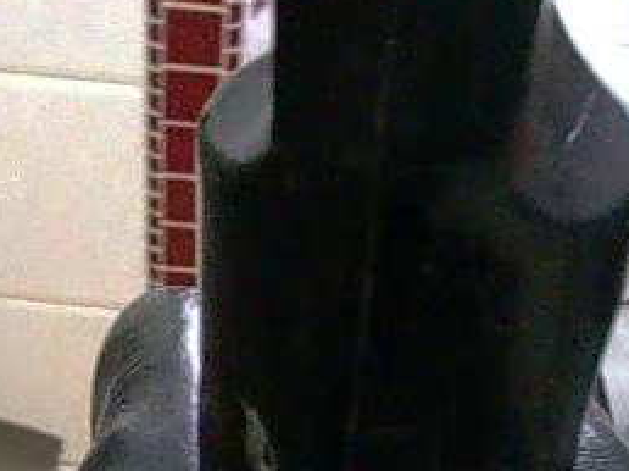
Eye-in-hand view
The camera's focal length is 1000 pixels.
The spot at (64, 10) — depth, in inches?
30.6 in
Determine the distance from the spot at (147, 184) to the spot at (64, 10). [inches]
6.3 in
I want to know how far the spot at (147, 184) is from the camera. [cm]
86.3 cm
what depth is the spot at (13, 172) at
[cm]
87.2 cm
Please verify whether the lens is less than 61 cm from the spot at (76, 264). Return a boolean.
false
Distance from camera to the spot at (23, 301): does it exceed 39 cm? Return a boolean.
true
